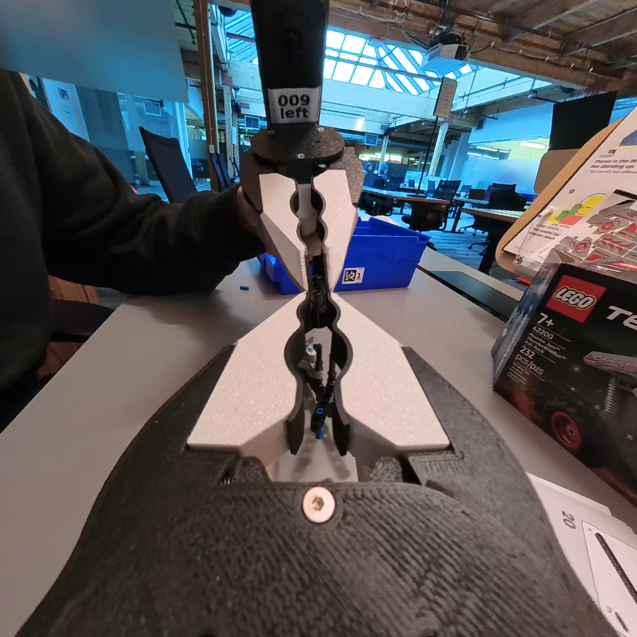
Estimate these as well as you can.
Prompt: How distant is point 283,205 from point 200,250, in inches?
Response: Close to 7.9 inches.

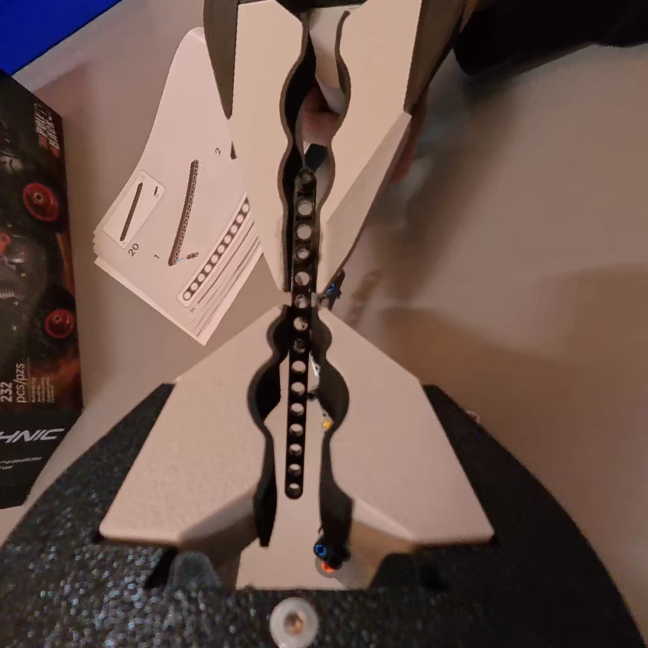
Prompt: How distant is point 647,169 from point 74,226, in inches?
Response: Close to 15.0 inches.

